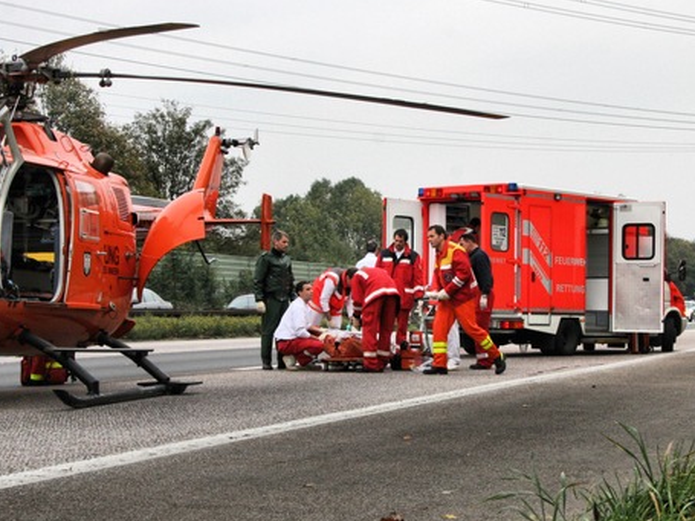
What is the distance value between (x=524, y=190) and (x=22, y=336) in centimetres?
1160

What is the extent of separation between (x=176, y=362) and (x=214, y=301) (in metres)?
18.4

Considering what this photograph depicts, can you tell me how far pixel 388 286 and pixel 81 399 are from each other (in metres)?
6.13

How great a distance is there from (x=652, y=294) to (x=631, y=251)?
0.94 metres

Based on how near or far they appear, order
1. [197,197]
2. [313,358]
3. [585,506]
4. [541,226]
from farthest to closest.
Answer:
[541,226]
[313,358]
[197,197]
[585,506]

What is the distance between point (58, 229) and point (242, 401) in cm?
250

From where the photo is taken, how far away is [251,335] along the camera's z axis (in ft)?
110

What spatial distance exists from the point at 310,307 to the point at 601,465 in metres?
9.67

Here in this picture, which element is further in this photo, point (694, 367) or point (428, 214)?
point (428, 214)

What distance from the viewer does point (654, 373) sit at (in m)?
15.8

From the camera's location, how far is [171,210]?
527 inches

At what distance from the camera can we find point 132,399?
1125 cm

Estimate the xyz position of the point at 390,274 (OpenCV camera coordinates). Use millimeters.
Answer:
(614, 198, 16196)

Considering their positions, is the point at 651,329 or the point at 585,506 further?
the point at 651,329

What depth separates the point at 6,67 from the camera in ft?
34.1

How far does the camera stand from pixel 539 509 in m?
5.56

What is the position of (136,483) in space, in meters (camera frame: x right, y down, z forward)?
(-1.17, 1.24, 6.30)

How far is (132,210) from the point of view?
12.9 metres

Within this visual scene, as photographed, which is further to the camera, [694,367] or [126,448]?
[694,367]

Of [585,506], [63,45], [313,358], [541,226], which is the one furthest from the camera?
[541,226]

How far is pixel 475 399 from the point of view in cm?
1143

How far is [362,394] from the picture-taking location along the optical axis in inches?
465

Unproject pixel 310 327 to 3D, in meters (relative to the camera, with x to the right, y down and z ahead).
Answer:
(-0.53, 0.98, 16.43)
